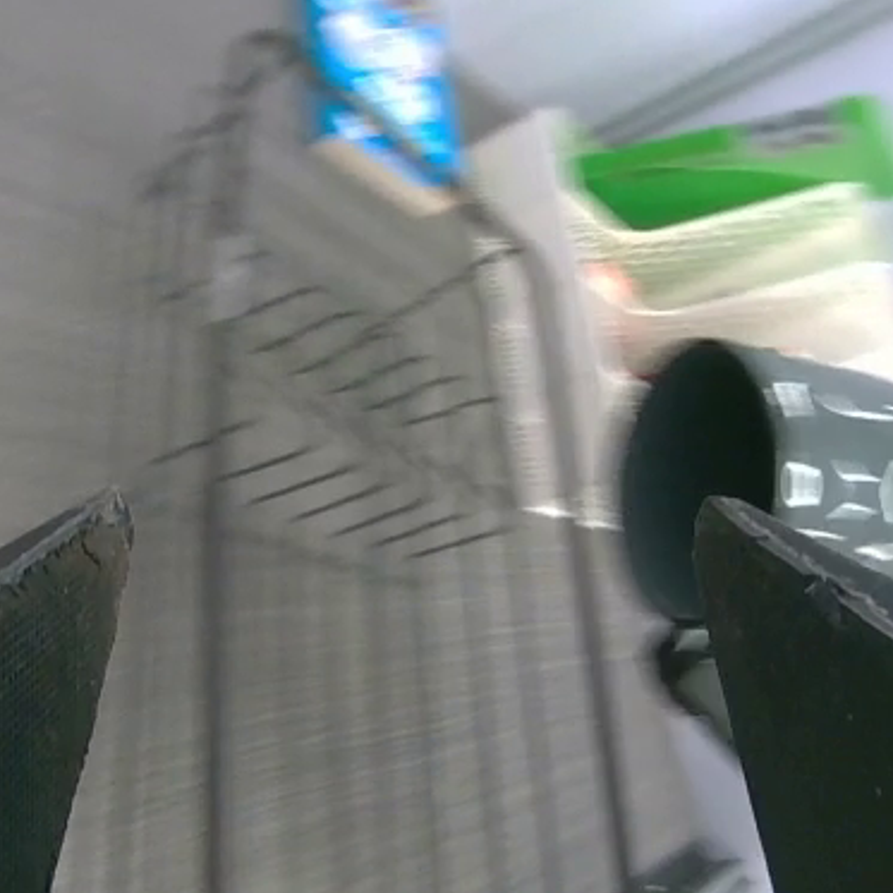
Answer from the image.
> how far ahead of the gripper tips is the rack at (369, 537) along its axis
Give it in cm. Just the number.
19.6
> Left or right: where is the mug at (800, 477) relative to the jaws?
right
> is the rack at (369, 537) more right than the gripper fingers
no
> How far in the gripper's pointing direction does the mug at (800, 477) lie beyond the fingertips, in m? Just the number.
0.068
